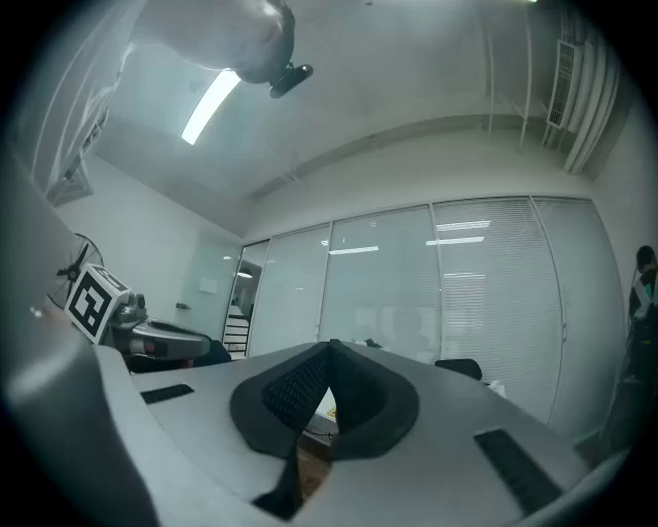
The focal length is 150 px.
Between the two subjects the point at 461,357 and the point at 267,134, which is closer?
the point at 461,357

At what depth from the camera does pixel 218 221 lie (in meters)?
2.41

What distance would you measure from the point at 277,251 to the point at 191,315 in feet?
5.66

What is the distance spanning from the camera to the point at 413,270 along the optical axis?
4.025 feet

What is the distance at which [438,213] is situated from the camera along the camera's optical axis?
1259 millimetres

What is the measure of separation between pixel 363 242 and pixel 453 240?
0.84 meters

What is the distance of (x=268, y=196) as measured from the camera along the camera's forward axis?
2.99 m

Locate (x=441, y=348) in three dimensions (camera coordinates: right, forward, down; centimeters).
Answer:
(81.2, 92.3, 60.8)

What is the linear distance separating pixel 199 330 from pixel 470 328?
3.38 metres

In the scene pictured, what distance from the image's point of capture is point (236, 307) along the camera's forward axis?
2622 mm

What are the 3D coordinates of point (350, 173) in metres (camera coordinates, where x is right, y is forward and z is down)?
(0.270, 2.016, -1.312)

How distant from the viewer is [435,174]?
4.539 ft

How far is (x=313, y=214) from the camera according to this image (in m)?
2.08

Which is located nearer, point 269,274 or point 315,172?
point 269,274

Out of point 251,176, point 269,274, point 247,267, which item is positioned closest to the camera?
point 269,274

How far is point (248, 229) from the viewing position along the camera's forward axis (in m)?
2.93

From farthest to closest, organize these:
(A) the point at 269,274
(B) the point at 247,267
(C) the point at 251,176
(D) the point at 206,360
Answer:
(B) the point at 247,267 → (C) the point at 251,176 → (A) the point at 269,274 → (D) the point at 206,360

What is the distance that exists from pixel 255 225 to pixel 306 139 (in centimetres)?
180.8

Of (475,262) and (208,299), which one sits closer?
(475,262)

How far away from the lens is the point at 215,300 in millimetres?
2263

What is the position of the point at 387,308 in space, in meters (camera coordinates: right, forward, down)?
(0.467, 1.233, 0.356)

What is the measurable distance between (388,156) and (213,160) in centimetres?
280.2

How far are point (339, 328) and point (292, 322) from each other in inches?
22.83
